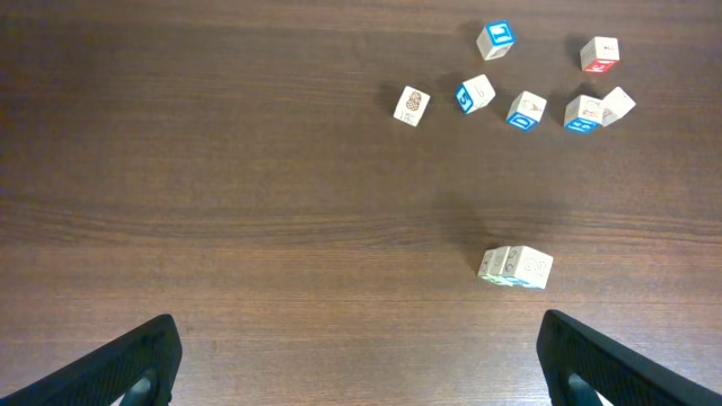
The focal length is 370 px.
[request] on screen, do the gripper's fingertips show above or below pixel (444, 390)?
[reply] above
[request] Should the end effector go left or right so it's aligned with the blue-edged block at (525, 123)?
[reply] right
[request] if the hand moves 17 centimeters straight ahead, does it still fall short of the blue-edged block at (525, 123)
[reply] yes
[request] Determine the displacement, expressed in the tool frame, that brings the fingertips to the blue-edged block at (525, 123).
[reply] 19.8 centimeters to the right, 3.5 centimeters down, 37.1 centimeters forward
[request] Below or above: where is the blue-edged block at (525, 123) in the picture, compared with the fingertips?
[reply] above
